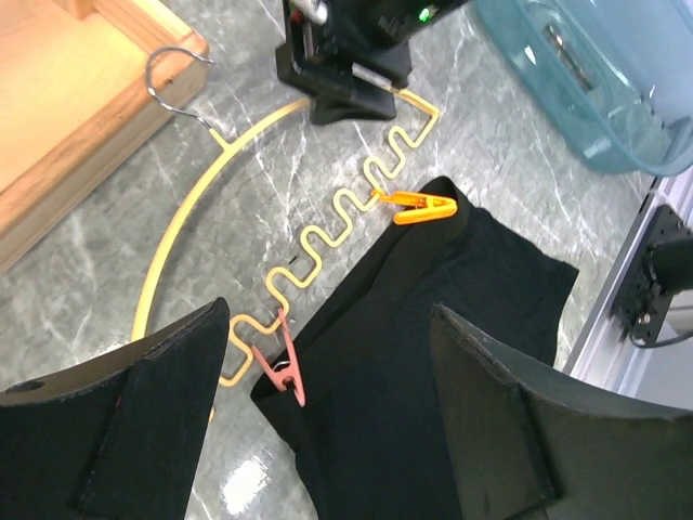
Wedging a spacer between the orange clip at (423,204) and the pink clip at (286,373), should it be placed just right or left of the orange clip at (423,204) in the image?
left

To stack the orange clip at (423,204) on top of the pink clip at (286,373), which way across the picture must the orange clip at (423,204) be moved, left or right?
left

